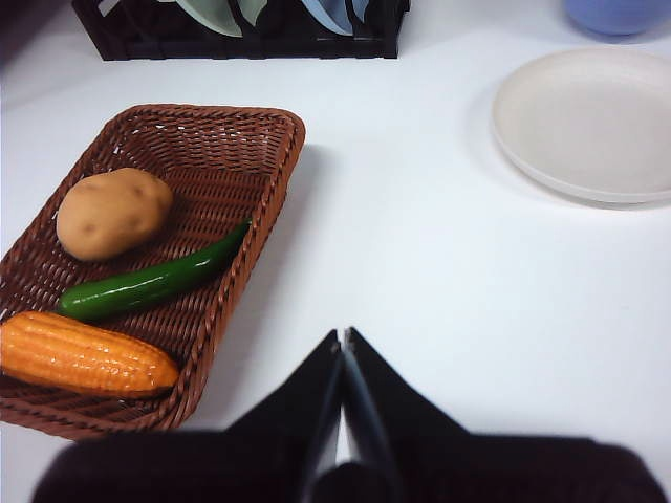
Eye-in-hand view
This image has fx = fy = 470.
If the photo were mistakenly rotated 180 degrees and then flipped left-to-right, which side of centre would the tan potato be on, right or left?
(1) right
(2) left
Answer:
2
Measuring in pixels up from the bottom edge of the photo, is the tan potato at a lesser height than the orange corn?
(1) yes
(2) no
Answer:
2
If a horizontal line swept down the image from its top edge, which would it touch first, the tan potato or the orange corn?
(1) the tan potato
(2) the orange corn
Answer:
1
